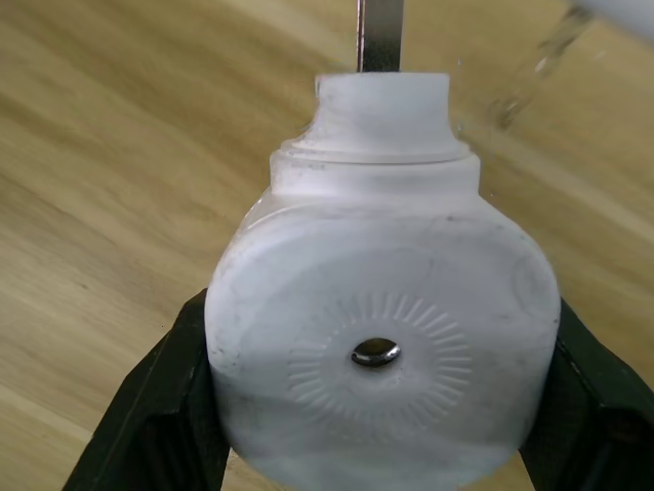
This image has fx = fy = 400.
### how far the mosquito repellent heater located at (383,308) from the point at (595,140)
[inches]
Roughly 4.5 inches.

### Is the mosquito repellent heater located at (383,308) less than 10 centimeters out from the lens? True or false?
True.

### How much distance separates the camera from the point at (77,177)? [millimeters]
That's 131 millimeters.

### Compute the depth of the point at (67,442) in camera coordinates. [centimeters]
14.5 centimeters from the camera.

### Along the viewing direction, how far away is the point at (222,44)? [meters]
The camera is 0.127 meters from the point at (222,44).

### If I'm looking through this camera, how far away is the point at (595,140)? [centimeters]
It's about 13.0 centimeters away.

